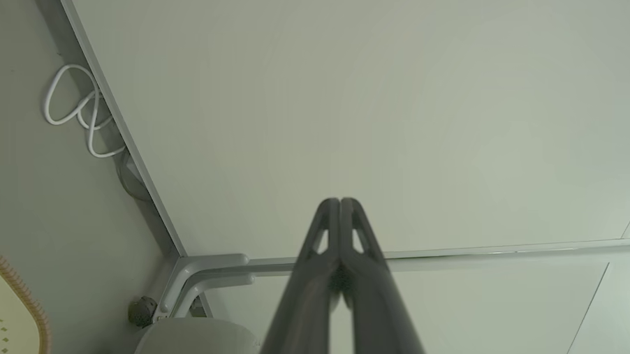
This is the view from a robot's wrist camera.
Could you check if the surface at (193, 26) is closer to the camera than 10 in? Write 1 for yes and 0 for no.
0
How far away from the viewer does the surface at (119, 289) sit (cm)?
80.7 cm
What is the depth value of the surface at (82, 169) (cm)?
73.2 cm
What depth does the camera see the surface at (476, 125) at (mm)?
680 mm
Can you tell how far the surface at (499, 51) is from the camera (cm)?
59.7 cm
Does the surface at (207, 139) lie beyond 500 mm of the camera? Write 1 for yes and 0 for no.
1
